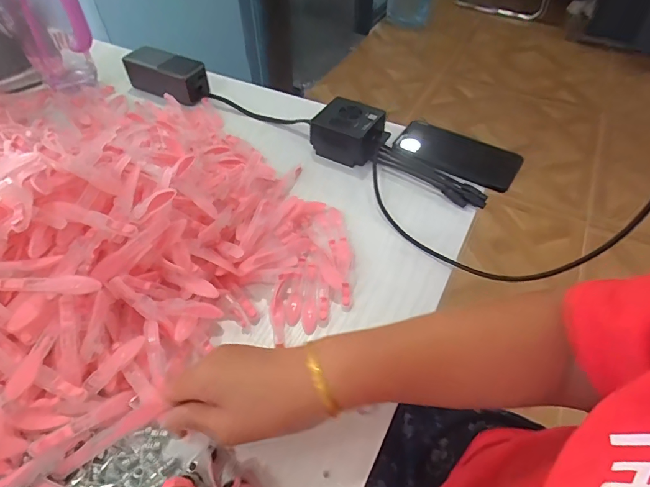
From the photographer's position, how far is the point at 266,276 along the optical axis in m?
0.398

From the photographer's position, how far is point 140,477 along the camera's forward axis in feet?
0.982

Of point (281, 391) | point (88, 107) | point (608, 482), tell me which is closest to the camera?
point (608, 482)

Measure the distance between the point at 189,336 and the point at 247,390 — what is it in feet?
0.342

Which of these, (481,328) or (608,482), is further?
(481,328)

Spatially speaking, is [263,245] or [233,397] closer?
[233,397]

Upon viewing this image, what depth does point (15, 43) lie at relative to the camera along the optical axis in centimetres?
61.6

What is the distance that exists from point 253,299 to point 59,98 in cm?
48.8

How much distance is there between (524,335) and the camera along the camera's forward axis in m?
0.298

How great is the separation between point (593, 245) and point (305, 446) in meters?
1.445

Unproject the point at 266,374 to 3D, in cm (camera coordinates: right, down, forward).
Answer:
(-4.1, 9.1, 28.8)

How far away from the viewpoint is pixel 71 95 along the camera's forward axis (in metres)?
0.631

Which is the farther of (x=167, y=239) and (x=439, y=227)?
(x=439, y=227)

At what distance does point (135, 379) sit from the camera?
0.333 m

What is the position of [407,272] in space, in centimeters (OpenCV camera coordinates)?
(8.6, 3.0, 42.9)

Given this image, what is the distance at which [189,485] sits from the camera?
261 millimetres

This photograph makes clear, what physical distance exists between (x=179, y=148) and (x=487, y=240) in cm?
132.4

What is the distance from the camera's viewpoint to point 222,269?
0.389 metres

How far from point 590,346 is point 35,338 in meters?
0.403

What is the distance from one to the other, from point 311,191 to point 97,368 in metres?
0.290

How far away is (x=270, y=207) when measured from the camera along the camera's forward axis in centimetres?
45.2

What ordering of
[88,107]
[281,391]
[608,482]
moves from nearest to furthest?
1. [608,482]
2. [281,391]
3. [88,107]

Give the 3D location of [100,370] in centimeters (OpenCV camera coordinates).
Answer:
(-18.0, 10.2, 33.1)
